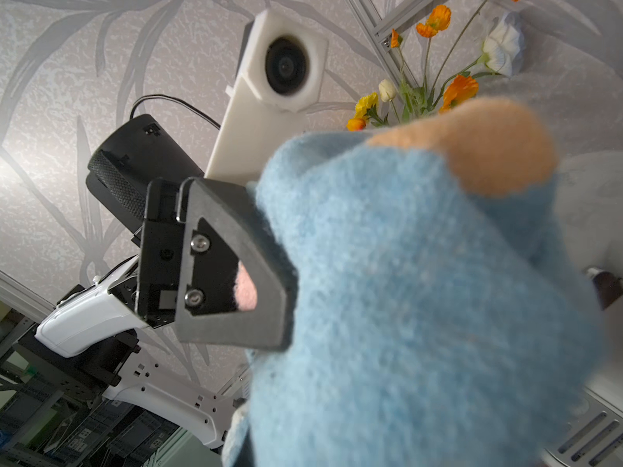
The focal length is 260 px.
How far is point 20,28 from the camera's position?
0.482 meters

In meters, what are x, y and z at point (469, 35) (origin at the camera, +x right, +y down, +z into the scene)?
(0.285, -0.335, 0.497)

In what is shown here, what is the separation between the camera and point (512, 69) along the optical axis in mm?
445

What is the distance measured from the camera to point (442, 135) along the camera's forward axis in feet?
0.168

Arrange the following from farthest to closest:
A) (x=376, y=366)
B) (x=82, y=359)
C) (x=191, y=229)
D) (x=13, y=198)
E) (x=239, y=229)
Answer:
(x=13, y=198) → (x=82, y=359) → (x=191, y=229) → (x=239, y=229) → (x=376, y=366)

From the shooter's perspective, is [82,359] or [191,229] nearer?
[191,229]

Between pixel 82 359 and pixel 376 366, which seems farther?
pixel 82 359

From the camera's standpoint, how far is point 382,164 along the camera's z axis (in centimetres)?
5.3

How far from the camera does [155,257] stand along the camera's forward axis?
11.7cm

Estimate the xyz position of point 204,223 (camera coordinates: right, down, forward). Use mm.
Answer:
(-39, -3, 92)

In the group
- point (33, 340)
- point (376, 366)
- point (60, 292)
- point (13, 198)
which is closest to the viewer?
point (376, 366)

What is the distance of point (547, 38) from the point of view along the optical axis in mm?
446

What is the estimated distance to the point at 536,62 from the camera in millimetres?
481

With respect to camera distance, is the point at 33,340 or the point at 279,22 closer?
the point at 279,22

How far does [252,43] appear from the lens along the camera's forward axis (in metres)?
0.111

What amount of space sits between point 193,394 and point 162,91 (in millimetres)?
589

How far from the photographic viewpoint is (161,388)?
0.382m

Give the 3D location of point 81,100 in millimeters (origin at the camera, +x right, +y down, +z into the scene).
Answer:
(-499, -268, 538)

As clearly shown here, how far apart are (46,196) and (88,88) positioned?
9.69 inches

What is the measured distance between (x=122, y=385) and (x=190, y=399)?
4.04 inches

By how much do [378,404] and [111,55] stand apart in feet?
2.497

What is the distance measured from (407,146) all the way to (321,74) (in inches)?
3.61

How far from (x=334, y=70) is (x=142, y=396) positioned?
75.0 centimetres
